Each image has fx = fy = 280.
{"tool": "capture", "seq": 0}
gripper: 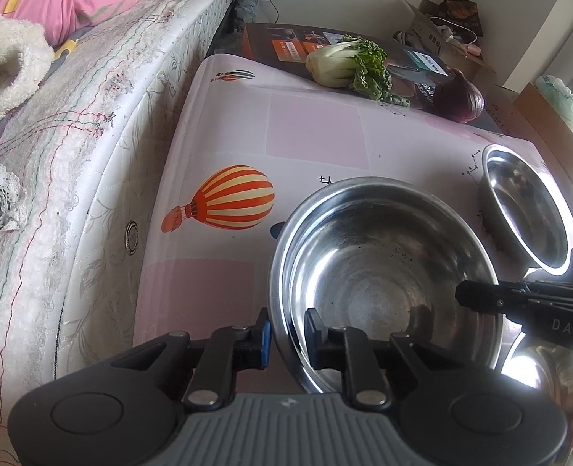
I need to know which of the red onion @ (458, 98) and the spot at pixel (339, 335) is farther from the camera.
The red onion @ (458, 98)

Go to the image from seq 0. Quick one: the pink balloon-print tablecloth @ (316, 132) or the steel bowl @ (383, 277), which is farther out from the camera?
The pink balloon-print tablecloth

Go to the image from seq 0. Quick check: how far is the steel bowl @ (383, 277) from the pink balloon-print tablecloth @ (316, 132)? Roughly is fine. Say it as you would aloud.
Sixteen centimetres

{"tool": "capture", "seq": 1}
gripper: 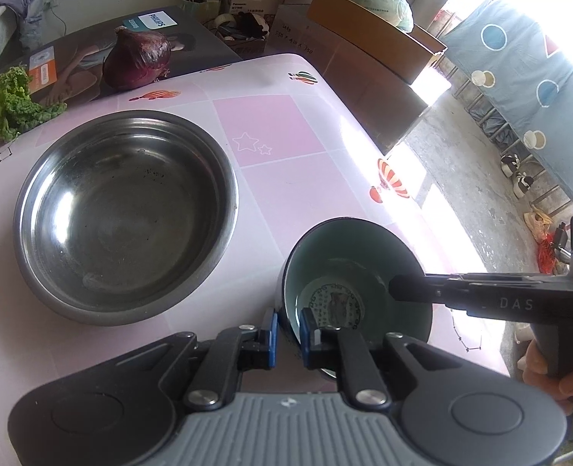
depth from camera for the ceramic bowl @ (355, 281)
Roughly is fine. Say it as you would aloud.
Twenty centimetres

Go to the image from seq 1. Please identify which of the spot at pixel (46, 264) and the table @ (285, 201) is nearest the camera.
The spot at pixel (46, 264)

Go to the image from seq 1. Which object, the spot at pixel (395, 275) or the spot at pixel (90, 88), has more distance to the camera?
The spot at pixel (90, 88)

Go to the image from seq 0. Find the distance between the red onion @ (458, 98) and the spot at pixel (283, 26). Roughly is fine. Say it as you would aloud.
Forty-one centimetres

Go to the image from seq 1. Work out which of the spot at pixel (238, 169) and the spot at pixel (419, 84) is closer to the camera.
The spot at pixel (238, 169)

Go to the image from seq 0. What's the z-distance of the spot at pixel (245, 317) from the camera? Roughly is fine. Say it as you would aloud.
Eighteen centimetres

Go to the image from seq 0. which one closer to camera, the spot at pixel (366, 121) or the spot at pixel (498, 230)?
The spot at pixel (498, 230)

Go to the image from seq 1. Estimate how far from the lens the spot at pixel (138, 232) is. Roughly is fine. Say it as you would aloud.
Twenty centimetres

